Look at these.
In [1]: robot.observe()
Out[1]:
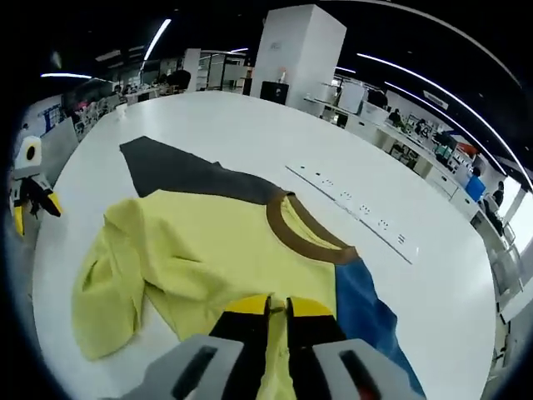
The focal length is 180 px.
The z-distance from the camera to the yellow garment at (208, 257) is 0.16 m.
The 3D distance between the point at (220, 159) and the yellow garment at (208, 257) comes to 0.22 m.
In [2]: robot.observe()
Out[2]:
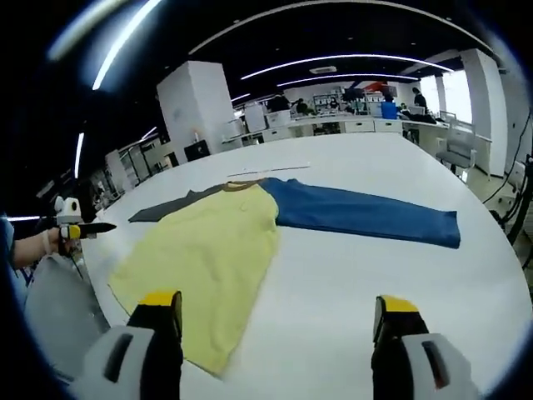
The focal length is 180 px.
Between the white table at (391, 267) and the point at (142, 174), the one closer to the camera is the white table at (391, 267).
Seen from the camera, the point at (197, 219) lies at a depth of 0.36 m.
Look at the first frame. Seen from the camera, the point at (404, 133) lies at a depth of 3.33 m.
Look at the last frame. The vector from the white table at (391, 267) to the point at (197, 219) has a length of 0.36 m.
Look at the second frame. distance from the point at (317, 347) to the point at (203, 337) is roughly 0.11 m
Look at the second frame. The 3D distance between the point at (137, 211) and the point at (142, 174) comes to 5.88 m.
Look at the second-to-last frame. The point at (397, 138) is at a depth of 1.56 m.
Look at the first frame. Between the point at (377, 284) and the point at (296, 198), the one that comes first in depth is the point at (377, 284).
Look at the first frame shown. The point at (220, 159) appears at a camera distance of 0.32 m.
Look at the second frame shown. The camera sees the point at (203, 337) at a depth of 0.13 m.
